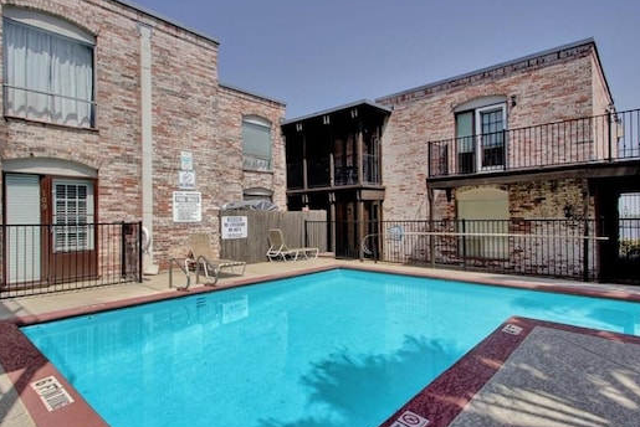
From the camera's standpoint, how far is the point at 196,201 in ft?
35.2

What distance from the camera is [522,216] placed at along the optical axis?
10908mm

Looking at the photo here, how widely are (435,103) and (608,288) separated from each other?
754 cm

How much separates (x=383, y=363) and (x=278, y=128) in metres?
13.2

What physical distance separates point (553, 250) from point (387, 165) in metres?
6.11

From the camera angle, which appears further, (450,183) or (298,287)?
(450,183)

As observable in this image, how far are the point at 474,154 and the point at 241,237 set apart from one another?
26.7ft

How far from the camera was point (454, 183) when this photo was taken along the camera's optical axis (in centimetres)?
1120

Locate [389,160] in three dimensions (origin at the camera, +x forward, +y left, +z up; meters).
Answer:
(14.12, -2.65, 2.05)

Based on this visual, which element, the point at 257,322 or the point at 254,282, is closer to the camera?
the point at 257,322

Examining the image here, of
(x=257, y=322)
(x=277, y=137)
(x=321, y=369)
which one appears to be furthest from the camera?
(x=277, y=137)

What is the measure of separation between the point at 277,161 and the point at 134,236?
8034 mm

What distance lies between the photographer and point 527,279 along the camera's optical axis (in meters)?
9.23

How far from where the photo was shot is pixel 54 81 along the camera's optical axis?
26.3 ft

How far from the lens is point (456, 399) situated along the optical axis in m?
3.08

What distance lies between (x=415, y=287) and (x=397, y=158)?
20.3 feet

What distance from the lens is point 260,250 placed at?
12.6 m

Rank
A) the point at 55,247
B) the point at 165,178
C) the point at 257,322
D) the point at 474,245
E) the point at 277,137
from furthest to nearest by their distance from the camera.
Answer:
the point at 277,137 > the point at 474,245 > the point at 165,178 > the point at 55,247 > the point at 257,322

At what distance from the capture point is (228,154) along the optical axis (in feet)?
44.8

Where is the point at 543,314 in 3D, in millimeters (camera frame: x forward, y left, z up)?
(6707, -3961, -1803)

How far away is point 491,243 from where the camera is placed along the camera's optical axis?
11626 mm

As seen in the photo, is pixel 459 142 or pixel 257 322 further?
pixel 459 142

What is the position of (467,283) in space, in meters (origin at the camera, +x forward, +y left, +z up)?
(9.04, -3.57, -1.71)
